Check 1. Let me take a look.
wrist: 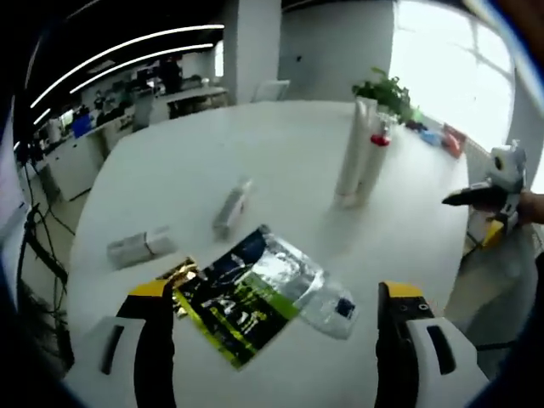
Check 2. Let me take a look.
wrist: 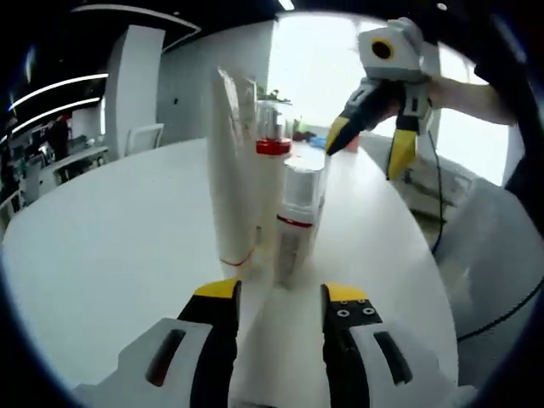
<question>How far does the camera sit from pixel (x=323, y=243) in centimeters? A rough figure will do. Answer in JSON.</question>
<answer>{"estimate_cm": 24}</answer>
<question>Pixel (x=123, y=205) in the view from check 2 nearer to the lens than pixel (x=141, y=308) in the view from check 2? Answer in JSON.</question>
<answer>{"estimate": false}</answer>
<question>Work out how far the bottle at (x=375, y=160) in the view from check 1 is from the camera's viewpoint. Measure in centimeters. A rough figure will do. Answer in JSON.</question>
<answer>{"estimate_cm": 26}</answer>
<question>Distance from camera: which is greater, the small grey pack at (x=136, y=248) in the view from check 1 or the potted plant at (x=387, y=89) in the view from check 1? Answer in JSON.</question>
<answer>{"estimate": "potted plant"}</answer>
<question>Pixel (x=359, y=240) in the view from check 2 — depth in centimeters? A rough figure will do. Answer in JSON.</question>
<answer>{"estimate_cm": 25}</answer>
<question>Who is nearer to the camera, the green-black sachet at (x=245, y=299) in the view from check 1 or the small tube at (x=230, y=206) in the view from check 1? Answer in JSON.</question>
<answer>{"estimate": "green-black sachet"}</answer>
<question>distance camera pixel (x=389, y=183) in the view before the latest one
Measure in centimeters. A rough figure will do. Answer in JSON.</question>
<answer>{"estimate_cm": 38}</answer>
